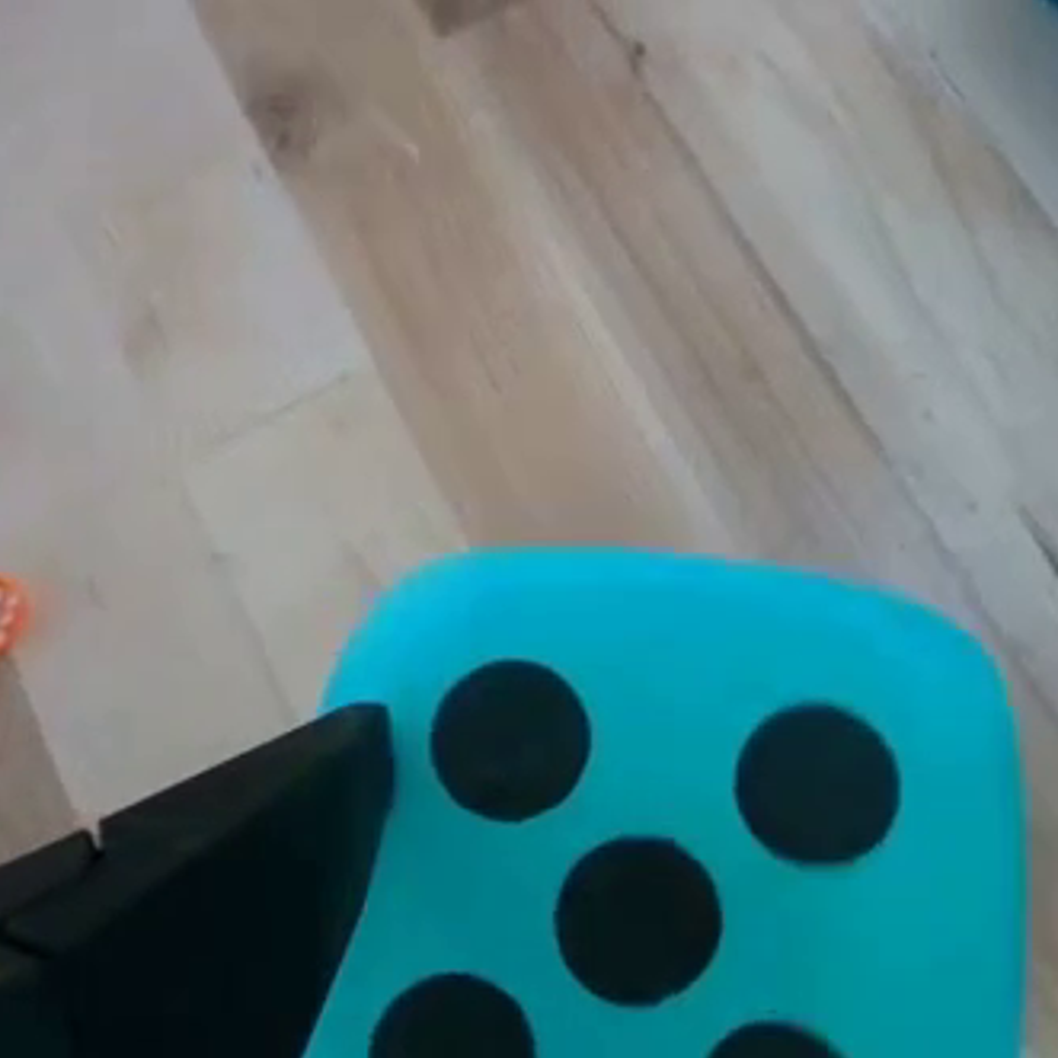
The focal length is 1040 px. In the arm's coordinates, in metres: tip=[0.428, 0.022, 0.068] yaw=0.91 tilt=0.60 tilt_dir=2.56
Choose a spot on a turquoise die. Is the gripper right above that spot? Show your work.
Turquoise die: at (791, 934)
Spot straight below the gripper: (775, 746)
Error right in the picture ≈ 0.001 m
Error up in the picture ≈ -0.019 m
Picture right, in the arm's axes = (cos(yaw), sin(yaw)) = (cos(0.91), sin(0.91)) = (0.614, 0.790)
Picture up, in the arm's axes = (-sin(yaw), cos(yaw)) = (-0.790, 0.614)
Move = error right · picture right + error up · picture up = 0.001 · (0.614, 0.790) + (-0.019) · (-0.790, 0.614) = (0.016, -0.011) m
New position = tip + move = (0.428, 0.022) + (0.016, -0.011) = (0.444, 0.011) m
Distance to move = √(0.016² + (-0.011)²) = 0.019 m
Lined up (within 0.02 m)? 0.019 < 0.02, so yes
